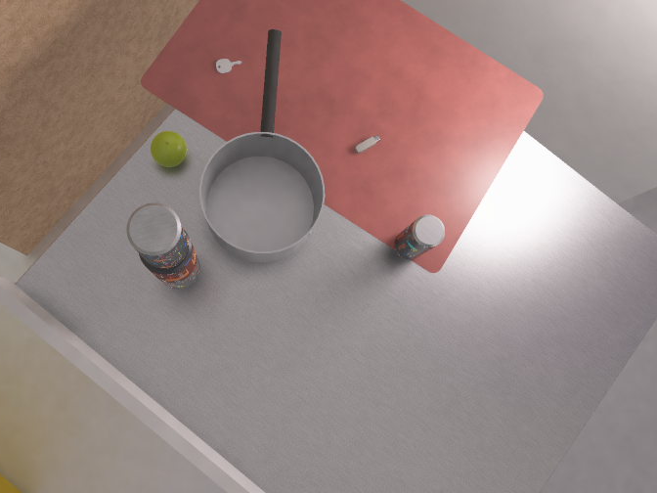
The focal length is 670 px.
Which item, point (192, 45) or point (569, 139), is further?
point (569, 139)

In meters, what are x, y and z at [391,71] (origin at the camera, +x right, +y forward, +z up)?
(0.117, 1.250, 0.325)

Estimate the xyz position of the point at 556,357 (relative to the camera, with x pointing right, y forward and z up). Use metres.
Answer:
(0.401, 1.198, -0.195)

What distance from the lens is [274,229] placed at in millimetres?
1167

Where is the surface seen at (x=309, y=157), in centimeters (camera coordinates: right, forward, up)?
(-3.1, 108.8, 14.4)

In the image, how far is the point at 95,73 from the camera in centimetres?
156.8

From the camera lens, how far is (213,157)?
1.067 meters

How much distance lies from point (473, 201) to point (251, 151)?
1.349ft

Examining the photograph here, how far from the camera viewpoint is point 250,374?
3.688ft

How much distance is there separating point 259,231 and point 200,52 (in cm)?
34.9

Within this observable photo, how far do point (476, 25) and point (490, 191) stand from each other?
0.640 m

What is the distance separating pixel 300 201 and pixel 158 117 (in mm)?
1087

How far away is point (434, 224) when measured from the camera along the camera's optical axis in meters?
1.069

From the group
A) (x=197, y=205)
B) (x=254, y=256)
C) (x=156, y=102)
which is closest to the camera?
(x=254, y=256)

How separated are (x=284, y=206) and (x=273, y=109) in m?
0.180

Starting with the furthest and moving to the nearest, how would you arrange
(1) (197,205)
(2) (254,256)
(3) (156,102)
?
(3) (156,102), (1) (197,205), (2) (254,256)

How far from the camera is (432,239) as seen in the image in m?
1.065

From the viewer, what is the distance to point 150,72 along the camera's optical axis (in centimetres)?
119.1

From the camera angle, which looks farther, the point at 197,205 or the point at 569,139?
the point at 569,139

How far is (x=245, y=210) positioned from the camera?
116.6 cm

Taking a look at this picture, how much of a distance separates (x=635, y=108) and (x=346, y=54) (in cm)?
73.9

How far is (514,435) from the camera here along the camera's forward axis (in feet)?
3.820
